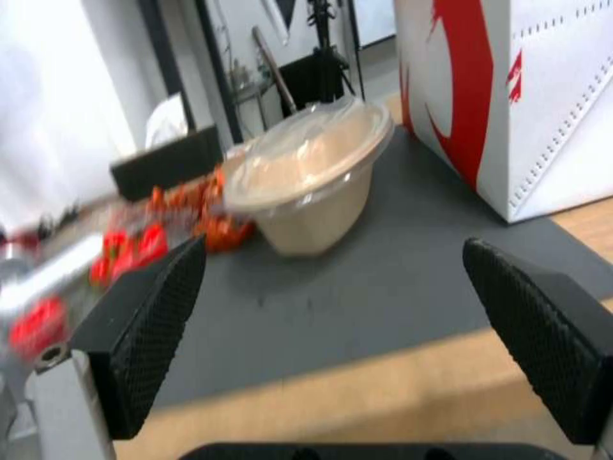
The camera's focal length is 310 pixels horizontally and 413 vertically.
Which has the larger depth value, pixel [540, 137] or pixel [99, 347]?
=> Pixel [540, 137]
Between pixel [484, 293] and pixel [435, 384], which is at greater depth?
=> Pixel [435, 384]
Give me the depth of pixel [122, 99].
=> 79.7 cm
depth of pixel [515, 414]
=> 15.8 cm
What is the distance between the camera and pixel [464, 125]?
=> 27.1 cm
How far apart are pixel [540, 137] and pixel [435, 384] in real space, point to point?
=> 15.4 cm
